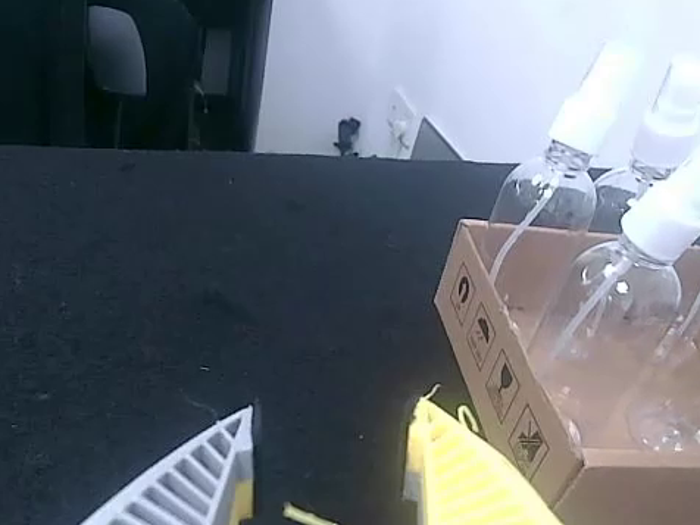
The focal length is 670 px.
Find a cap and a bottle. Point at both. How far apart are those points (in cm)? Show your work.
Cap: pixel (586, 116), depth ≈ 25.7 cm
Bottle: pixel (615, 306), depth ≈ 25.6 cm
Offset in the image plane ≈ 7.3 cm
Depth offset = 25.7 - 25.6 = 0.1 cm
Distance = √(offset in the image plane² + depth offset²) = √(7.3² + 0.1²) = 7.3 cm
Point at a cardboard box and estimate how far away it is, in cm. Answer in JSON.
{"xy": [615, 491], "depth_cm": 24.2}
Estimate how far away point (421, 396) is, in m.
0.321
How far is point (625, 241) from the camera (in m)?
0.240
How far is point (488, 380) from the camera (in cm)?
30.6
